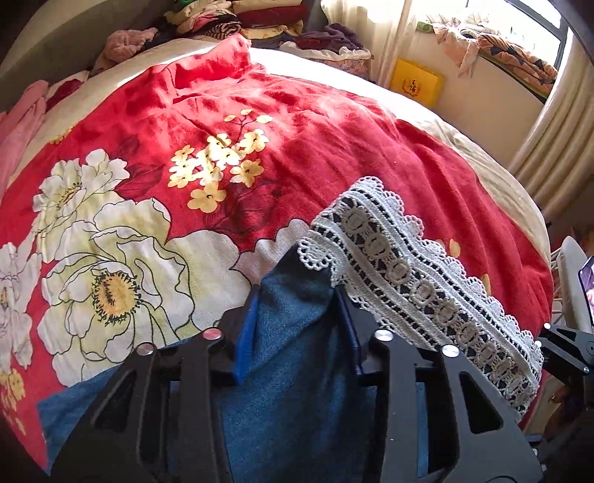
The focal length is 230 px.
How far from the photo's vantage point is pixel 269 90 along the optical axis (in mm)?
235

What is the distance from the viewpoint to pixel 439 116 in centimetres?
109.6

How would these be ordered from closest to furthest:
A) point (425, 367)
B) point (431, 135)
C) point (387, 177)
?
point (425, 367) < point (387, 177) < point (431, 135)

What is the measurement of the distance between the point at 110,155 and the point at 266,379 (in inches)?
10.65

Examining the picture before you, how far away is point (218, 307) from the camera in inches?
4.40

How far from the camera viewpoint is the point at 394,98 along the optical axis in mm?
290

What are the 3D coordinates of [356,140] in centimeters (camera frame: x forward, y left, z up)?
(17.6, -5.0, 8.1)

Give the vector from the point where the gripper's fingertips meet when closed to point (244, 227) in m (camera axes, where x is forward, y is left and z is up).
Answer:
(0.009, 0.032, 0.041)

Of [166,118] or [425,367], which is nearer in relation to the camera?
[425,367]

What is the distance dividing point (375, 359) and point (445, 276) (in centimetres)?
6.8

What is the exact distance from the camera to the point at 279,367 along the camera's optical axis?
0.086m

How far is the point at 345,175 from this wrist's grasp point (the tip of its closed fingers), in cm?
8.9

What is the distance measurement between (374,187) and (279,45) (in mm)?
1577

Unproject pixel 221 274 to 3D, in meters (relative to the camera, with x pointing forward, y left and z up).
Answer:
(0.123, 0.042, -0.021)

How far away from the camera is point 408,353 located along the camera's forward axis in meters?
0.063

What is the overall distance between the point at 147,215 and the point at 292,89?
8.06 inches

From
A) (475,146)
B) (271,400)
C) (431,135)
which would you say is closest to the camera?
(271,400)

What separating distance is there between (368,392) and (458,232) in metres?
0.133

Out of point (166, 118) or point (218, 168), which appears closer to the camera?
point (218, 168)

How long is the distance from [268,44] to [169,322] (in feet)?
5.320

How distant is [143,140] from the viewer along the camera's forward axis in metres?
0.198

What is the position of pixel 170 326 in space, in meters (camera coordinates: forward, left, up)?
(0.104, 0.069, -0.049)

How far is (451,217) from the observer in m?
0.151

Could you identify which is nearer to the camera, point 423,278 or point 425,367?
point 425,367

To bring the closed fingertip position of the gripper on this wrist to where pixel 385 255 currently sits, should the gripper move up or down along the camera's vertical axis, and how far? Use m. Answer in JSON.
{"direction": "up", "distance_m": 0.026}

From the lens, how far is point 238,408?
0.074 m

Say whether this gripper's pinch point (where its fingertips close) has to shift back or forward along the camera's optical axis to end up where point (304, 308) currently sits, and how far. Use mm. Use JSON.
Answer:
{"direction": "back", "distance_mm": 32}
